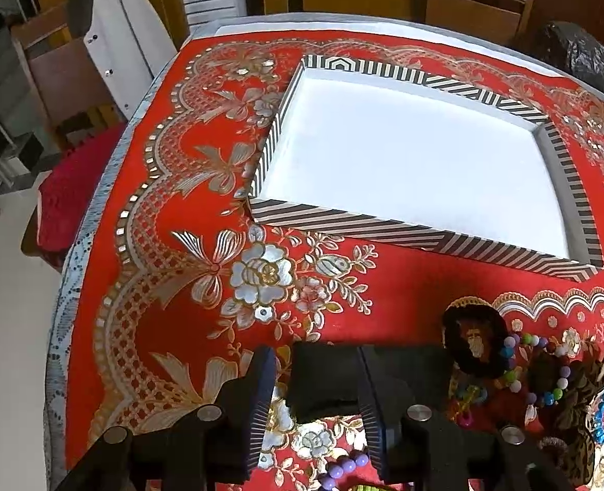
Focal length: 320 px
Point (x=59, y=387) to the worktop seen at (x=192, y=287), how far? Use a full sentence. A string stretched from point (x=59, y=387) to the worktop seen at (x=192, y=287) would measure 6.2 inches.
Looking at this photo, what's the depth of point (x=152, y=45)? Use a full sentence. Looking through the camera, point (x=152, y=45) is about 26.4 inches away.
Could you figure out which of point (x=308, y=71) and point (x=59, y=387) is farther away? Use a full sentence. From the camera's viewpoint, the farther of point (x=308, y=71) and point (x=59, y=387) is point (x=308, y=71).
